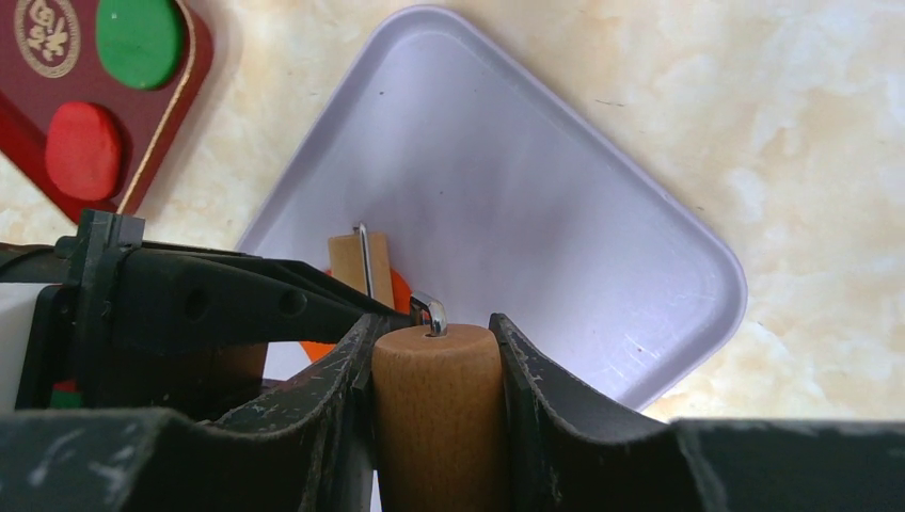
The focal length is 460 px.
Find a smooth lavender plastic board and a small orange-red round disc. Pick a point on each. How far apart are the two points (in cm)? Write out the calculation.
Smooth lavender plastic board: at (538, 234), depth: about 23.3 cm
Small orange-red round disc: at (83, 154), depth: about 29.6 cm
Difference across the image: about 28.8 cm
Depth difference = 29.6 - 23.3 = 6.3 cm
Straight-line distance = sqrt(difference across the image^2 + depth difference^2) = sqrt(28.8^2 + 6.3^2) = 29.5 cm
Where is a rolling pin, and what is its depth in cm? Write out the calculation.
Pixel: (434, 363)
Opposite edges: (375, 405), (503, 399)
Size in the image = sqrt((503 - 375)^2 + (405 - 399)^2) = 128 px
True size: about 2.8 cm
Depth = focal length * true size / size in the image = 460 * 2.8 / 128 = 10.1 cm
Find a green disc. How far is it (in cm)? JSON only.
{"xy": [140, 29], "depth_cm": 26.6}
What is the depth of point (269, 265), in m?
0.166
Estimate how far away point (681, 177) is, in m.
0.211
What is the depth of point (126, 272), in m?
0.102
